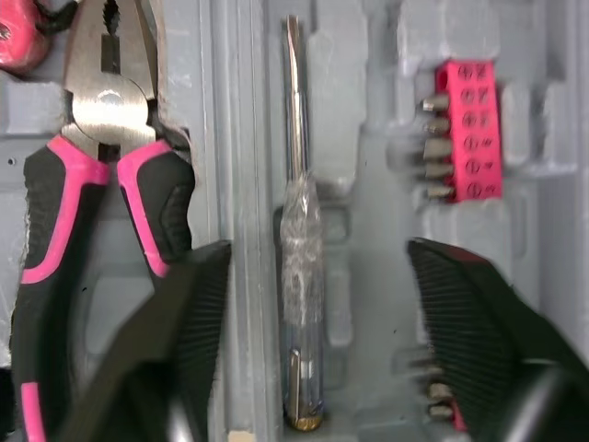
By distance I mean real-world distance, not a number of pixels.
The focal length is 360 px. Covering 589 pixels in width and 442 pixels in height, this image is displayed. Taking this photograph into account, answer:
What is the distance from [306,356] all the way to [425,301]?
1.78 inches

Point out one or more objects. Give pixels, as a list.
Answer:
- clear-handled screwdriver (299, 259)

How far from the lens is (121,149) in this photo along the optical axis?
11.2 centimetres

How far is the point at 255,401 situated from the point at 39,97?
119mm

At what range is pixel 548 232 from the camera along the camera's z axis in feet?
0.418

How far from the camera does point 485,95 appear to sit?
118 millimetres

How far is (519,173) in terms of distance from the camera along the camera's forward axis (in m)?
0.125

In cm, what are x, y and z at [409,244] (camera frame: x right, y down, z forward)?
(3.8, 0.8, 11.7)

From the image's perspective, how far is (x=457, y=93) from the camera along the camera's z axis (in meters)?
0.118

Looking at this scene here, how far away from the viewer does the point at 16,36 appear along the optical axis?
0.357 ft

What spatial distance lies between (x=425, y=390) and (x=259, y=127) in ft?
0.356

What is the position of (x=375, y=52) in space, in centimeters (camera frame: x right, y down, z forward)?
(2.9, -5.8, 12.3)

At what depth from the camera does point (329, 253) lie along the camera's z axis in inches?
4.85

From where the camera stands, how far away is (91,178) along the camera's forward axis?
10.9 centimetres

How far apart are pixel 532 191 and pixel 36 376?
0.176 meters
